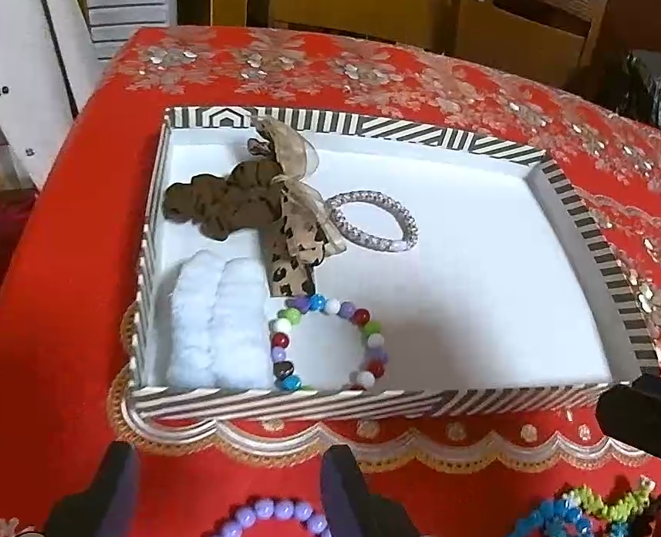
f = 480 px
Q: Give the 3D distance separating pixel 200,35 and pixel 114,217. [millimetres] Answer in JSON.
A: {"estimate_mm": 328}
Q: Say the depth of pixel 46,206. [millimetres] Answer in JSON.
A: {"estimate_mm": 292}
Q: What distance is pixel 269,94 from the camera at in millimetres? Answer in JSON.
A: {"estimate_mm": 430}
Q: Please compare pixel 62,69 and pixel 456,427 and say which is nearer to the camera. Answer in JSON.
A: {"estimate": "pixel 456,427"}
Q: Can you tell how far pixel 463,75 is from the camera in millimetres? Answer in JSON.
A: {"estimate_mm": 564}
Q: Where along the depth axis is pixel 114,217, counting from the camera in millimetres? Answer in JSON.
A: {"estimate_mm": 294}
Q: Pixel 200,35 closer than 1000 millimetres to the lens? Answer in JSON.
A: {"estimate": true}
